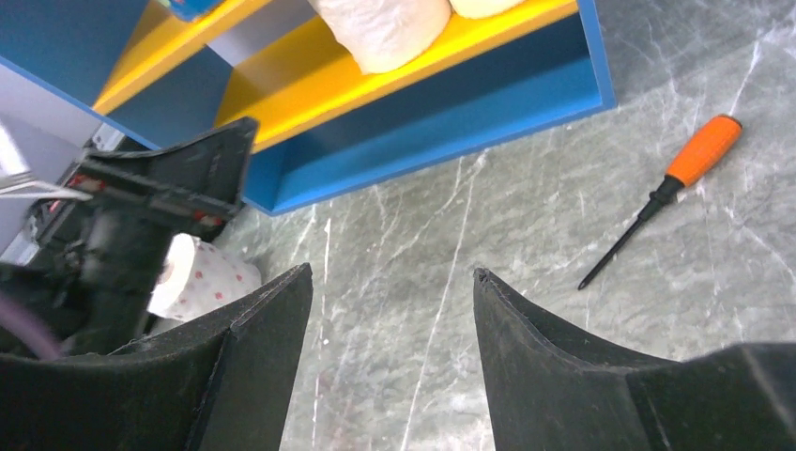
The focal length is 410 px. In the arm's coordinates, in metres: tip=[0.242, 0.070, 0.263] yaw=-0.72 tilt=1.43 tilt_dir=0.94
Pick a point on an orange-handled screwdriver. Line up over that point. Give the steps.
Orange-handled screwdriver: at (657, 197)
Going straight down, the gripper lands at: (568, 379)
Error right in the image ~ 0.106 m
Error up in the image ~ 0.135 m
Image right, in the arm's axes = (cos(yaw), sin(yaw)) = (cos(-0.72), sin(-0.72)) = (0.752, -0.659)
Image up, in the arm's axes = (-sin(yaw), cos(yaw)) = (0.659, 0.752)
Move = error right * image right + error up * image up = 0.106 * (0.752, -0.659) + 0.135 * (0.659, 0.752) = (0.169, 0.032) m
Goal = tip + move = (0.242, 0.070) + (0.169, 0.032) = (0.411, 0.102) m
Length of the move = sqrt(0.169**2 + 0.032**2) = 0.172 m
Lined up before the move (within 0.02 m)? 0.172 >= 0.02, so no
